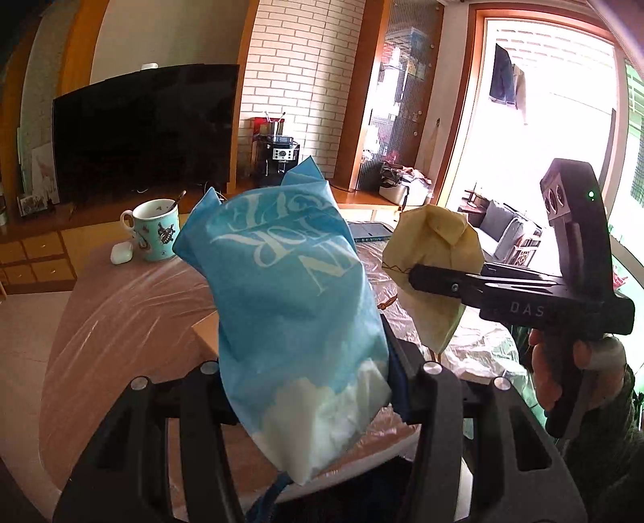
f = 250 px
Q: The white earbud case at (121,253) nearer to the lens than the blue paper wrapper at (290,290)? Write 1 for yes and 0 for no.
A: 0
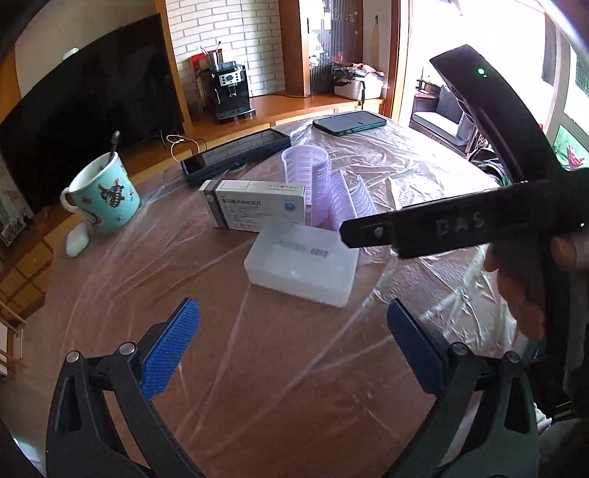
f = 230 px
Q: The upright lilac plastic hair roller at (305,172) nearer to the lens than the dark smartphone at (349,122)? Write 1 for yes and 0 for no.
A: 1
